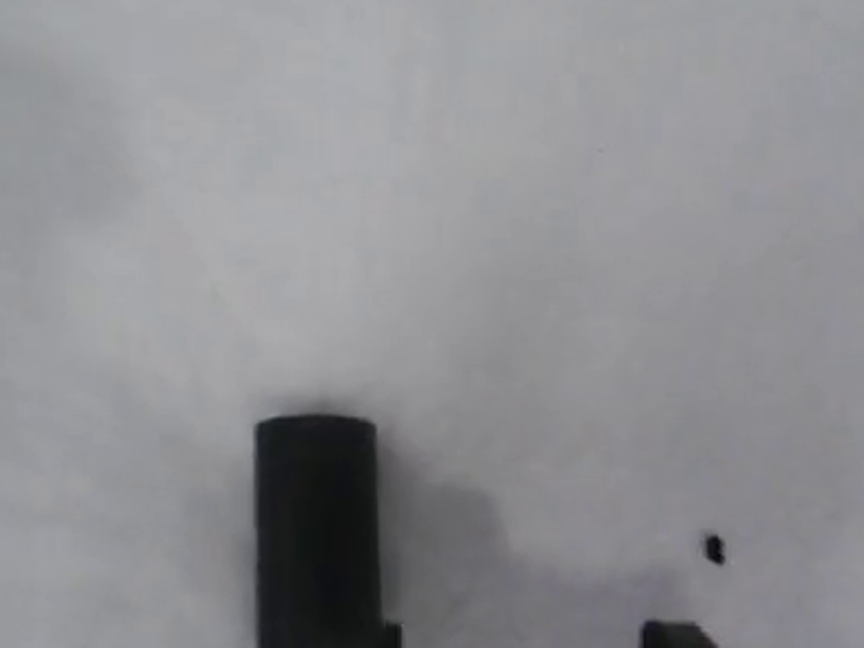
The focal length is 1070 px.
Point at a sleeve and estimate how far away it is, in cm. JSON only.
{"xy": [315, 535], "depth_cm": 15.1}
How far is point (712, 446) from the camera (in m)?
0.17
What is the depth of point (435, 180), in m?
0.17
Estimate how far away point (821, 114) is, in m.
0.19
